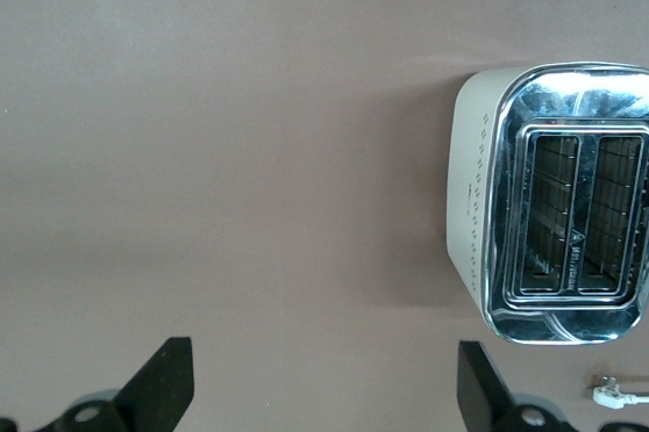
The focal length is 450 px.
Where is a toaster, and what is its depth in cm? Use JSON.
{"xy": [561, 152], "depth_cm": 38.2}
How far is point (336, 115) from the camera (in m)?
0.53
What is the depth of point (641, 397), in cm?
61.8
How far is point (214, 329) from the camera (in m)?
0.59
